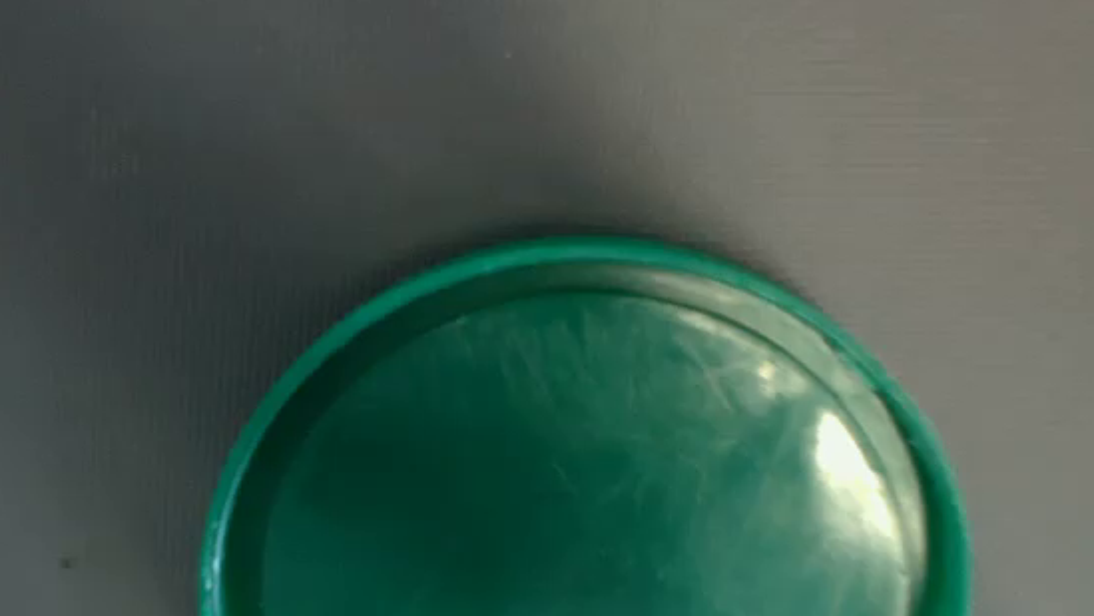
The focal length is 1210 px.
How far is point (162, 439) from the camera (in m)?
0.139
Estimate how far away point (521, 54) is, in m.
0.126
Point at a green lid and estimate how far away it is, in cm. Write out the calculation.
Pixel: (588, 353)
Endpoints: (201, 573), (956, 486)
Span in the image = sqrt((956 - 201)**2 + (573 - 486)**2) = 760 px
Real span ~ 8.8 cm
Distance = focal length * real span / span in the image = 1210 * 8.8 / 760 = 14.0 cm
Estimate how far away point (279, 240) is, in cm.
13.2
